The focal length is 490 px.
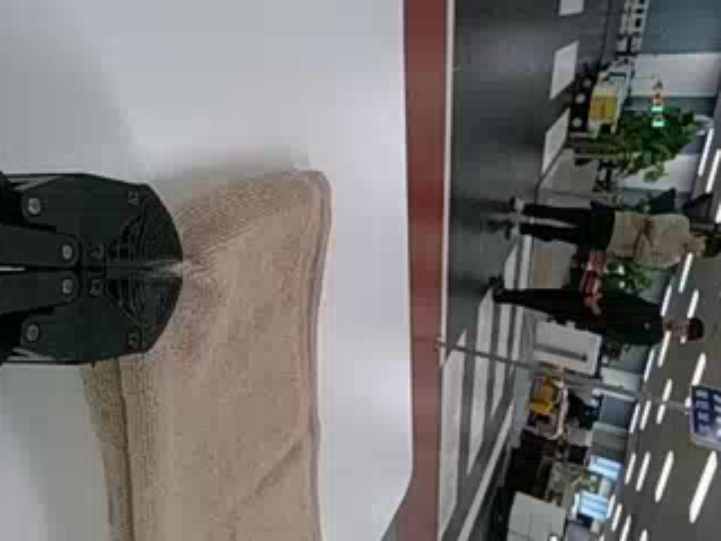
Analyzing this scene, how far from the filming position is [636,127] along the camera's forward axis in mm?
8234

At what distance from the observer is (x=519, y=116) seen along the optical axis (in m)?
4.771

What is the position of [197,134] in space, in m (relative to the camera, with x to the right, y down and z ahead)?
(-0.088, -0.073, 0.259)

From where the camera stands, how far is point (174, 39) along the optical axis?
0.238 meters

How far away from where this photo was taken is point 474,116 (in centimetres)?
353.1

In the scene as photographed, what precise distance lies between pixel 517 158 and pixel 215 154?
5.166m

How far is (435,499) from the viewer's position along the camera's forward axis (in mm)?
4489

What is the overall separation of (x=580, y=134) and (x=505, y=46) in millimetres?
4823

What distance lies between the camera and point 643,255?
183.36 inches

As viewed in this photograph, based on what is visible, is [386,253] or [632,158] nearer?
[386,253]

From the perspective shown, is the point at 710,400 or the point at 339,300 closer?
the point at 339,300

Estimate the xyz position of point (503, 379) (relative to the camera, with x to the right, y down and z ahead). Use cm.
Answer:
(187.8, 143.9, 648.1)

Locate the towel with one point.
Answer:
[239,373]

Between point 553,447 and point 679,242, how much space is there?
5688 millimetres

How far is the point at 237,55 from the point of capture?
0.902 ft

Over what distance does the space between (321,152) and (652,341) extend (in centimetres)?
496.6

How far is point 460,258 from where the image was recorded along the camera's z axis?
152.44 inches

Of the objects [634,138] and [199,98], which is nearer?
[199,98]
